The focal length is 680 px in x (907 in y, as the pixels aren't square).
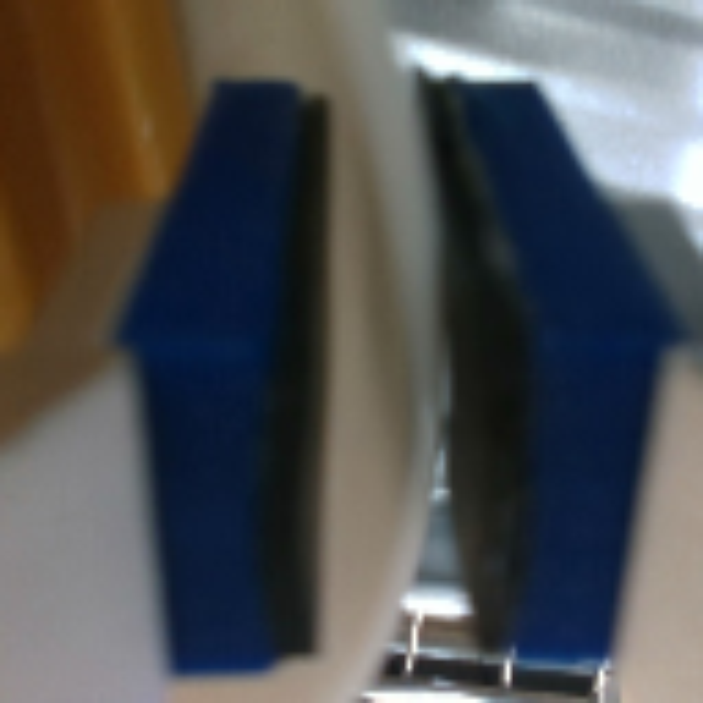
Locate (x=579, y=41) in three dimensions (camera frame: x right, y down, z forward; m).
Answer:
(0.067, -0.069, 0.203)

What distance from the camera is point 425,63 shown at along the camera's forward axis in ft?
0.660

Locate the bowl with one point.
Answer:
[414, 277]

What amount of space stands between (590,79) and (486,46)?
0.033m

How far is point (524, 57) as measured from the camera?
203mm

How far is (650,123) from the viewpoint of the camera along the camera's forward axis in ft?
0.694

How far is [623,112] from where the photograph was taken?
209 millimetres

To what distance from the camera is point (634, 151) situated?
0.699ft

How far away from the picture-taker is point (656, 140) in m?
0.213

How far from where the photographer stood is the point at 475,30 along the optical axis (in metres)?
0.200

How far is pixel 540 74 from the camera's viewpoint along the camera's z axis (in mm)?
204

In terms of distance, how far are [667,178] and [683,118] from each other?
14 millimetres

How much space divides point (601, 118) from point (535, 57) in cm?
2.6

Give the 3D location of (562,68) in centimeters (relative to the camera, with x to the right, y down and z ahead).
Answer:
(6.3, -6.3, 20.5)
